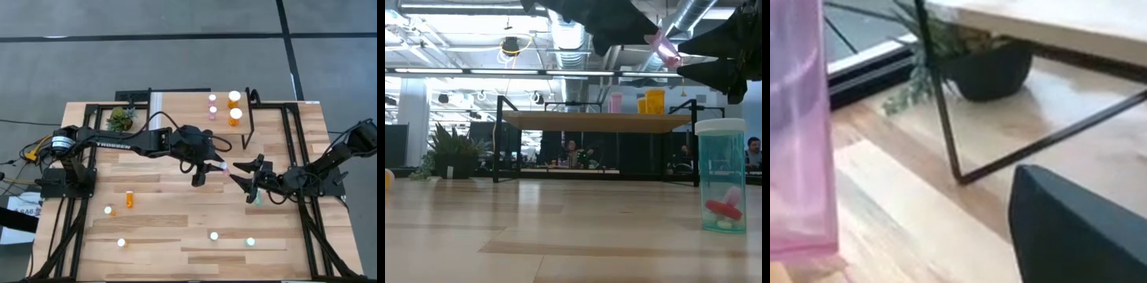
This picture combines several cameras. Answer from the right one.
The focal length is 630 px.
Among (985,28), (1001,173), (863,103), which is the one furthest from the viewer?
(863,103)

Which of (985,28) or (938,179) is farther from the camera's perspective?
(938,179)

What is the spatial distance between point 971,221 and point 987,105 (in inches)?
7.94

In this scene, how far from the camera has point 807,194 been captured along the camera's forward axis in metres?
0.113

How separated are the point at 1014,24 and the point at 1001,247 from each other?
0.146 meters

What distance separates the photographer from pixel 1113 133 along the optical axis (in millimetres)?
536

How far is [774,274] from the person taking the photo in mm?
432

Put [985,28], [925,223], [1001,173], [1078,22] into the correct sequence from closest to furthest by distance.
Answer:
[1078,22]
[985,28]
[925,223]
[1001,173]

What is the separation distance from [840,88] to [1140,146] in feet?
1.137

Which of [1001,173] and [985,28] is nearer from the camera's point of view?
[985,28]

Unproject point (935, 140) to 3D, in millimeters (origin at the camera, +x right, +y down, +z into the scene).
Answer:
(-23, -1, 587)

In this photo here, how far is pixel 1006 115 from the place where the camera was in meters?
0.604

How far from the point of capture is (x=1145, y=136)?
20.47 inches

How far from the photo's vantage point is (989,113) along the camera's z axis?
61.7 cm

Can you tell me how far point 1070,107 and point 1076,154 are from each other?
0.288 ft

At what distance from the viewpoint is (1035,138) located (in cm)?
54.9

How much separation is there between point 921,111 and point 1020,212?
55.5cm

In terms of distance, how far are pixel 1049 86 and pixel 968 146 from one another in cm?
13.3

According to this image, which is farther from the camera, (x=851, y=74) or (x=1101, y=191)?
(x=851, y=74)

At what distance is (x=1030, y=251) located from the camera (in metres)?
0.103

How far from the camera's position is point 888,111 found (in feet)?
2.189

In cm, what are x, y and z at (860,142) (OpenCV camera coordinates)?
(-9.8, 0.1, 61.6)

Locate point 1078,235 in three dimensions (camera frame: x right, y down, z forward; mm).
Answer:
(15, 12, 89)
